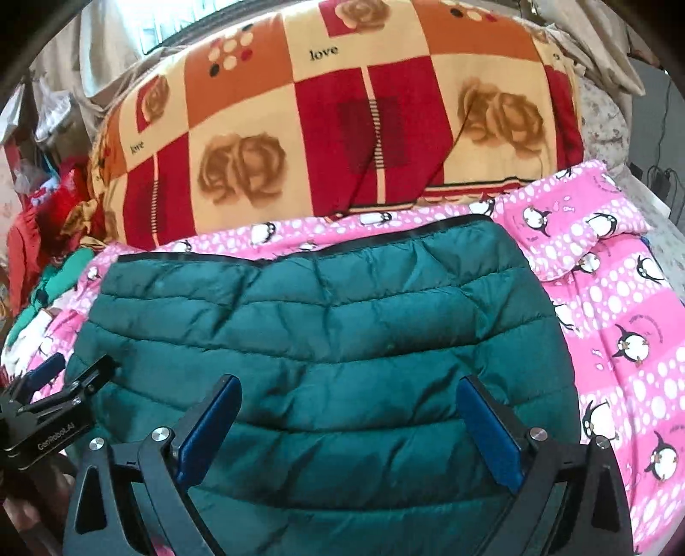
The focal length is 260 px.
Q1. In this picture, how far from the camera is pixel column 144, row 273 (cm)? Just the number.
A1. 20.2

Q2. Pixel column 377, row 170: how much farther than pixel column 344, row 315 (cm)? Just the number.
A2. 23.1

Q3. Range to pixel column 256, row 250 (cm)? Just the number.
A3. 41.5

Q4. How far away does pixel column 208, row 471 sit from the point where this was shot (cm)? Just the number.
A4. 10.4

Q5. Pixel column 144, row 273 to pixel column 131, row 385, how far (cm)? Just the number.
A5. 11.6

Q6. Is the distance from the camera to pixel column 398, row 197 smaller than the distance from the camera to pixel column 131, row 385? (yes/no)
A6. no

